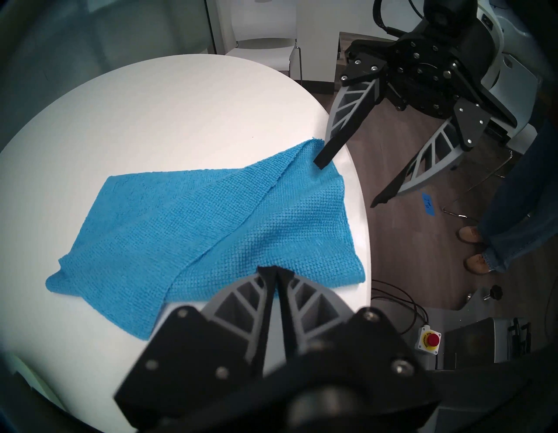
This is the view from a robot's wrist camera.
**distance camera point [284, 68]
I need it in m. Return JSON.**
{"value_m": 1.152}

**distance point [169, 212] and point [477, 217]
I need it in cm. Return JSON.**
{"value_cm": 144.7}

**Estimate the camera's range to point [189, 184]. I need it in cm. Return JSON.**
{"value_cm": 18.8}

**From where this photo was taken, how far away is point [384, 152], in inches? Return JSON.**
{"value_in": 51.4}

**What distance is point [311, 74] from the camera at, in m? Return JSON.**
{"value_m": 1.635}

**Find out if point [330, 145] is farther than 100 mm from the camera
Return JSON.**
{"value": true}

